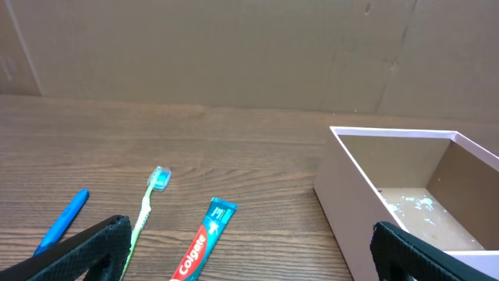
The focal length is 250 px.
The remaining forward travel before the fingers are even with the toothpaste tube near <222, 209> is 17.4 centimeters.
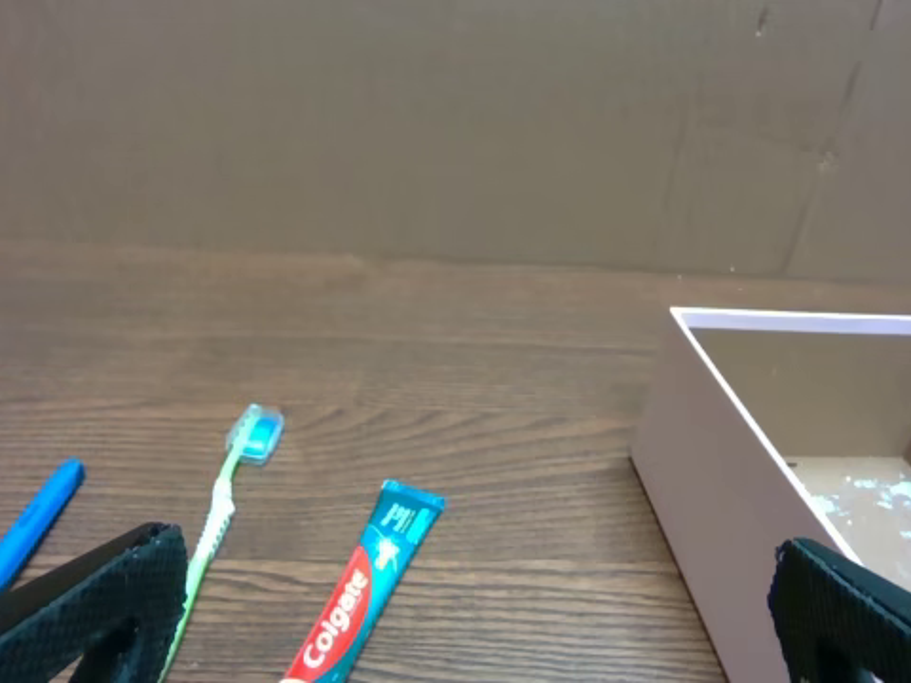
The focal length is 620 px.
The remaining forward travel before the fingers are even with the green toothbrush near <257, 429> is 22.8 centimeters.
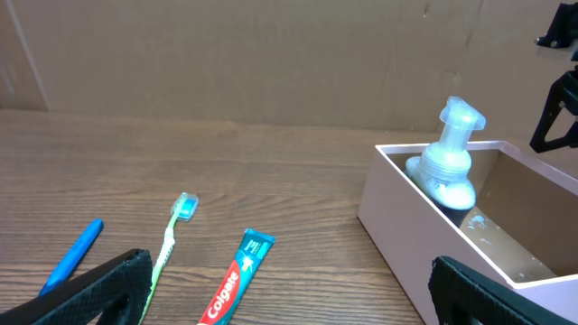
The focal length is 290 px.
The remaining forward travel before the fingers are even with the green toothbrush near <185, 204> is 22.8 centimeters.
